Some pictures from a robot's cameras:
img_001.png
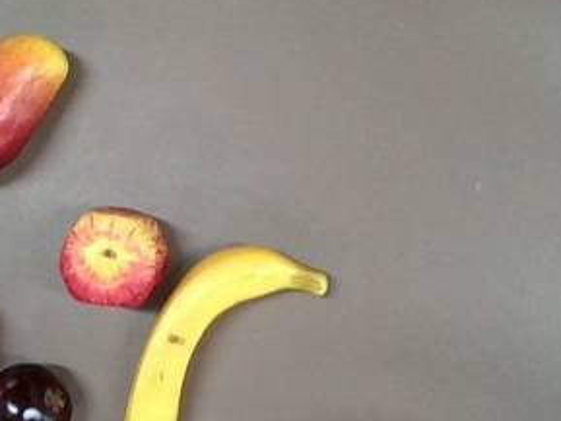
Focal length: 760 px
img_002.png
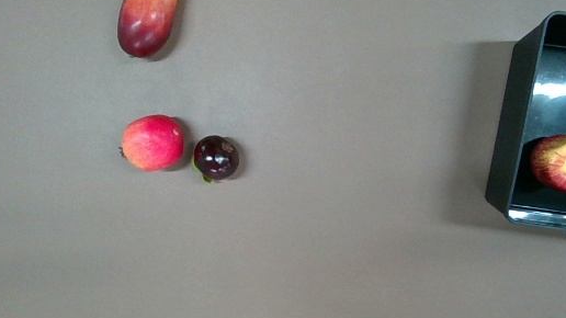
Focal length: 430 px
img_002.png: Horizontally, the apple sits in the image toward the right.
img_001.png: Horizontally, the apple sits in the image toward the left.
